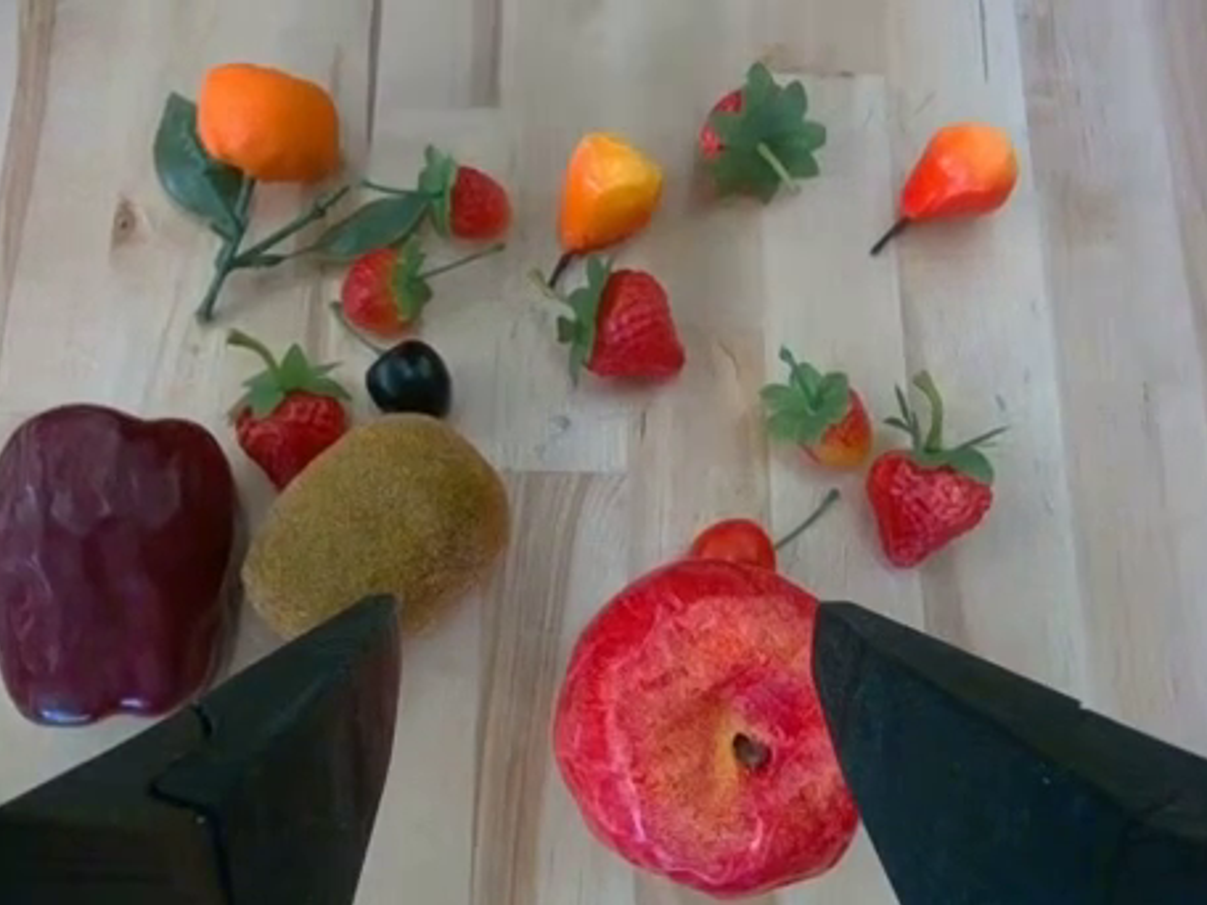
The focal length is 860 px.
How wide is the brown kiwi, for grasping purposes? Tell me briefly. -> About 6.8 cm across.
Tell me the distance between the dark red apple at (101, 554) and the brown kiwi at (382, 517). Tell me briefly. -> About 6.8 cm.
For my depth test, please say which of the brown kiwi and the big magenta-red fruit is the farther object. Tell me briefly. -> The farther one is the brown kiwi.
